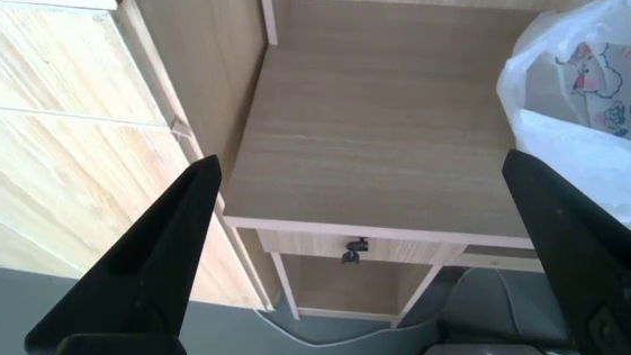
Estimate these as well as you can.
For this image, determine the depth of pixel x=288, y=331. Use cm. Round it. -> approx. 105 centimeters
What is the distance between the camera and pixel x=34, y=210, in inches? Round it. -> approx. 26 inches
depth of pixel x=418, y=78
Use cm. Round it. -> approx. 59 centimeters
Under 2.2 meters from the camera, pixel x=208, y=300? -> yes
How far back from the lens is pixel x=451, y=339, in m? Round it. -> approx. 1.02 meters
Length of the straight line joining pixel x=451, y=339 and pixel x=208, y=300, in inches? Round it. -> approx. 27 inches
